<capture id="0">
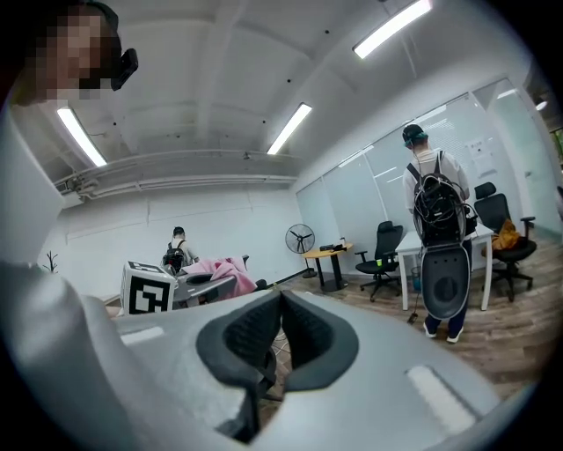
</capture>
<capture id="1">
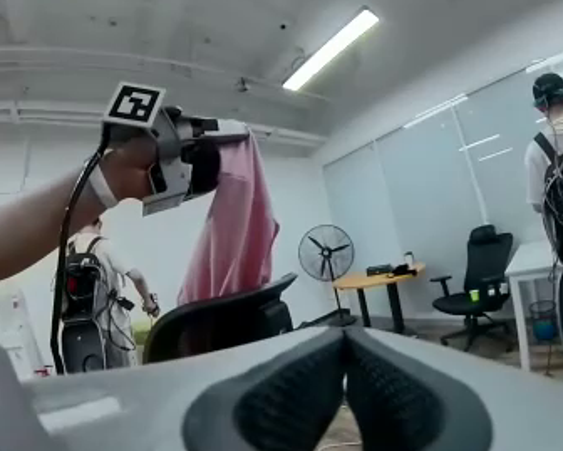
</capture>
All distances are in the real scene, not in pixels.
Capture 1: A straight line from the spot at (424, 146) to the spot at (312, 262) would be 7.5 feet long.
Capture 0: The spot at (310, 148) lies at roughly 10.8 feet from the camera.
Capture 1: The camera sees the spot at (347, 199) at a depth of 12.2 feet.
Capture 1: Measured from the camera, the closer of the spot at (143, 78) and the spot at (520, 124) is the spot at (520, 124).
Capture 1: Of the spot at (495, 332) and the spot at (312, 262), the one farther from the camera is the spot at (312, 262).
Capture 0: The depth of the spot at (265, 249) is 11.6 feet.
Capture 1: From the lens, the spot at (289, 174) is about 13.3 feet away.
